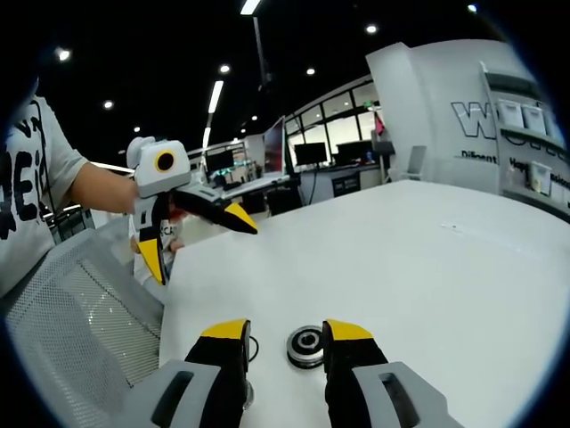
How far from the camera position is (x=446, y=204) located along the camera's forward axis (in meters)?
0.437

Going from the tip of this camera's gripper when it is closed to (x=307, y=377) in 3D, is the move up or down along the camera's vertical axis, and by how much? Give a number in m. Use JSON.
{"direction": "down", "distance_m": 0.070}

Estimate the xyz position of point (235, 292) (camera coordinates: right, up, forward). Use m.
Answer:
(-0.077, -0.098, 0.269)

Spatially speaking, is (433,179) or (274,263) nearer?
(274,263)

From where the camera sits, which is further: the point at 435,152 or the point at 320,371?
the point at 435,152

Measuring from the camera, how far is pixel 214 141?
4226 millimetres

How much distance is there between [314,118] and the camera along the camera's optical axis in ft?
12.575

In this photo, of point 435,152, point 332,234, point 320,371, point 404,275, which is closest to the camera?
point 320,371

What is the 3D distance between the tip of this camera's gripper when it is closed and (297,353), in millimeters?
50

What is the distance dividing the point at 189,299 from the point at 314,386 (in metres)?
0.235

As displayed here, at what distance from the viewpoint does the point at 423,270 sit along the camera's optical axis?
0.723ft

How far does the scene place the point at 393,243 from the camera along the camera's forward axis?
0.313m

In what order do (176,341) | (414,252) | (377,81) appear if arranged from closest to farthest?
1. (176,341)
2. (414,252)
3. (377,81)

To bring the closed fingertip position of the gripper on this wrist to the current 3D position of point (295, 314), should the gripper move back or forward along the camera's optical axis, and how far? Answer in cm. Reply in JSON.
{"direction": "forward", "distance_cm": 8.3}

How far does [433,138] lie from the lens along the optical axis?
1.354 metres

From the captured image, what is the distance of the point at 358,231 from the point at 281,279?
0.700 ft

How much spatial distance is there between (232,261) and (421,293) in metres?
0.335

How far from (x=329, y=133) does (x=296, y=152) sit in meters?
1.881

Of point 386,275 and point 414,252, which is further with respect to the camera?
point 414,252

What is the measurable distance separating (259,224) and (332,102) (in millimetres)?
3870

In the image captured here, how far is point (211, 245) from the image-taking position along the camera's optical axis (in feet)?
1.543

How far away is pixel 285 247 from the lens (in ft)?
1.270

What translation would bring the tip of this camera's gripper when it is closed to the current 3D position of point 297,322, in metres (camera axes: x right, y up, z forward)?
(0.008, -0.046, 0.070)

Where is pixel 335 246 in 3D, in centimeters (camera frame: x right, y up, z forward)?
(9.4, -3.6, 35.2)

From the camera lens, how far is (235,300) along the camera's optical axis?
0.250 meters

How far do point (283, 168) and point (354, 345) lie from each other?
0.652 m

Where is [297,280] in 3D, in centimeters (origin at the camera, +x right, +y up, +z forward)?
(1.7, -7.8, 27.3)
